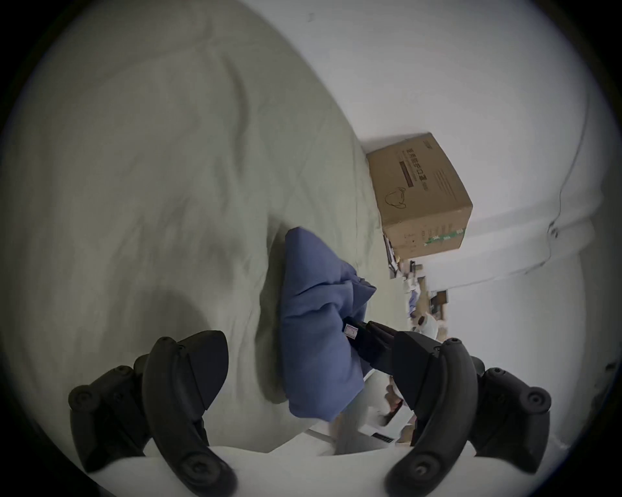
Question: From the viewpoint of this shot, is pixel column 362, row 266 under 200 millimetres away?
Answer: no

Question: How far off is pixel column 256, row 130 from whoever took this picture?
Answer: 186 millimetres

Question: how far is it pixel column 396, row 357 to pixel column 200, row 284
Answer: 133 millimetres

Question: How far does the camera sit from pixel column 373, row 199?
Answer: 792 millimetres

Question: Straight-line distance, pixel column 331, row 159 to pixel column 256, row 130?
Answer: 249 millimetres

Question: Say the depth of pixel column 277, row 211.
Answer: 194 millimetres

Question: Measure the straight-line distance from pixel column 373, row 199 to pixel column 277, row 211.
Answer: 703 millimetres

